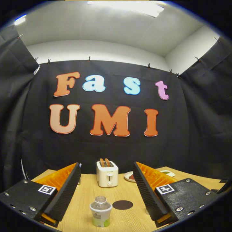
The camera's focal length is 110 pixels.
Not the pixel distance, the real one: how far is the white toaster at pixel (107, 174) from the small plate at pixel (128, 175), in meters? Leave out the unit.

0.285

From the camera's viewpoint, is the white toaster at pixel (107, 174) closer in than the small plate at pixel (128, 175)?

Yes

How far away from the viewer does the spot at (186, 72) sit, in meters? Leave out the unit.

1.256

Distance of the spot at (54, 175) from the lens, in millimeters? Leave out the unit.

88

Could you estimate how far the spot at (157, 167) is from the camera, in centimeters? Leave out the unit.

84.3

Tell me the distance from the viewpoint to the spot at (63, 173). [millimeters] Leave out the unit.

100

